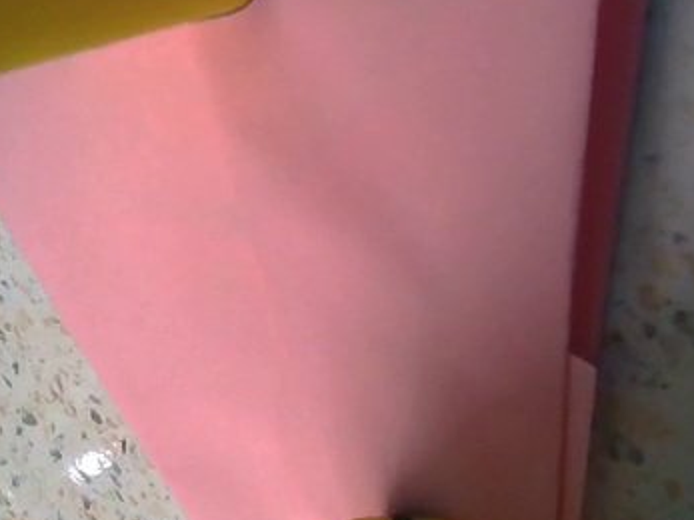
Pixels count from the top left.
<question>Which sits in front relative to the camera, the paper at (x=397, y=185) or point (x=207, y=269)?</question>
<answer>the paper at (x=397, y=185)</answer>
<question>How far away from the viewer does point (x=467, y=519) sit? No need to be exact. Say it as you would aloud.</question>
<answer>eight centimetres</answer>
<question>What's the depth of point (x=375, y=229) in this frame? No need to be exact. Say it as you would aloud.</question>
<answer>eight centimetres</answer>
<question>Which is nearest the camera out of point (x=267, y=401) and point (x=507, y=359)?</question>
<answer>point (x=507, y=359)</answer>
<question>Depth reading at point (x=233, y=63)? No need to be exact. Say it as you would aloud.</question>
<answer>eight centimetres</answer>
<question>How far is point (x=603, y=469) from me, looking through this camera? No need to be exact. Say it as you would aloud.</question>
<answer>eight centimetres</answer>
